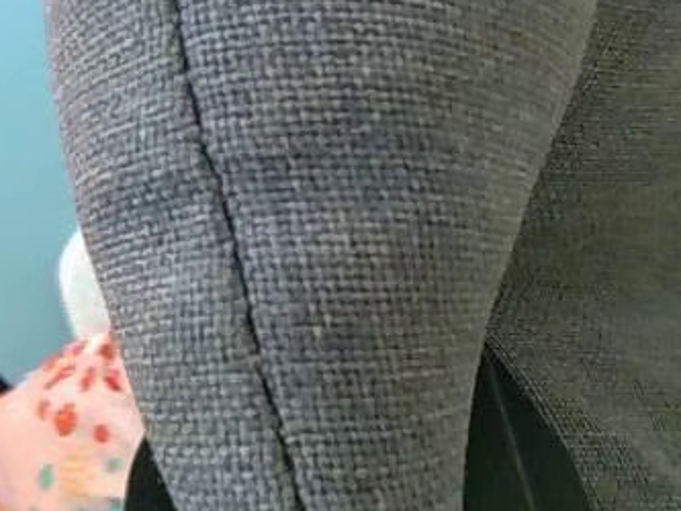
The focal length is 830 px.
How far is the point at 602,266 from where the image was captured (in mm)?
123

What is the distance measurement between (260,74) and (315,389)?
0.082 feet

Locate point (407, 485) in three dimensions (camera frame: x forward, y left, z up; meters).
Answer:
(0.066, -0.005, -0.018)

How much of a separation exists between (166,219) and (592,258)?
7.3 centimetres

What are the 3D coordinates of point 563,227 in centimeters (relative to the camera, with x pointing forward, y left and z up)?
(11.8, -3.1, 0.4)

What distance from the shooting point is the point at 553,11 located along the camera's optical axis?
0.075 metres

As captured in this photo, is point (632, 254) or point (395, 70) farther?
point (632, 254)

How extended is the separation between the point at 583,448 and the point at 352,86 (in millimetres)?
60

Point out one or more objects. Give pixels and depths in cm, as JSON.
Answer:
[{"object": "grey fabric", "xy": [422, 166], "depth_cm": 6.9}]

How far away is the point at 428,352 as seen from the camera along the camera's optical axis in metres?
0.068

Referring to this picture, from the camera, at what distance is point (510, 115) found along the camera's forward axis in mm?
74

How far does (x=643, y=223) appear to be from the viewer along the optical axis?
0.126m

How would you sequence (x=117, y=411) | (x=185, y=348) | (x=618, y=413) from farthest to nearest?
(x=117, y=411) → (x=618, y=413) → (x=185, y=348)

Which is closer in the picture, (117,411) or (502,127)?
(502,127)

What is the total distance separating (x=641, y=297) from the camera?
12.6 centimetres

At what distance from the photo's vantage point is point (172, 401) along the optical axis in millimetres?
67

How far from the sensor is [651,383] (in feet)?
0.392
